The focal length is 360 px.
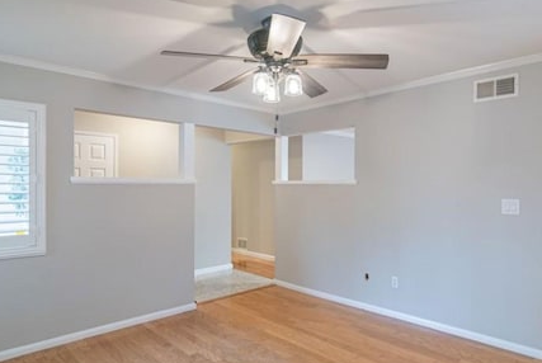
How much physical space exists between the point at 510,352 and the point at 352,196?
2.11 metres

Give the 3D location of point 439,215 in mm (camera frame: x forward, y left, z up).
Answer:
(3564, -1681, -333)

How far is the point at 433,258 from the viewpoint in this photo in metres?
3.60

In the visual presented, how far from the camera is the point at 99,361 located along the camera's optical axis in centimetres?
297

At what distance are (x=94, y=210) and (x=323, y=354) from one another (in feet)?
8.16

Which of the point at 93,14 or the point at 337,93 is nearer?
the point at 93,14

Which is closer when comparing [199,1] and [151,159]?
[199,1]

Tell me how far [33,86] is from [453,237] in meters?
4.06

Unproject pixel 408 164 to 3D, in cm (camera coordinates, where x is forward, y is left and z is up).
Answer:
(380, -145, 18)

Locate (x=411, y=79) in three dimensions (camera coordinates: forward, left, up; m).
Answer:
(3.63, -1.42, 1.03)

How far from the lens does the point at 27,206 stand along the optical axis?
313cm

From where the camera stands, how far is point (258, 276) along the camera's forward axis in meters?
5.72

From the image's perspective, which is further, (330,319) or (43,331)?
(330,319)

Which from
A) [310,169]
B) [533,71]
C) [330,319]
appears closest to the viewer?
[533,71]

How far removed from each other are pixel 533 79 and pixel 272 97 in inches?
89.5

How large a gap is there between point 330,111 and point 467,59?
180cm

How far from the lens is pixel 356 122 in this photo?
14.1 feet

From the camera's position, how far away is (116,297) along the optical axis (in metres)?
3.63

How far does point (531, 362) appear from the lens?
9.45 ft

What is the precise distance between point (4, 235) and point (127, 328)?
4.69 feet

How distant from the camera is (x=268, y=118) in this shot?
511 centimetres

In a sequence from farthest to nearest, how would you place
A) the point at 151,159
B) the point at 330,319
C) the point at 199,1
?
the point at 151,159
the point at 330,319
the point at 199,1

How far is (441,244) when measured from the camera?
11.6ft
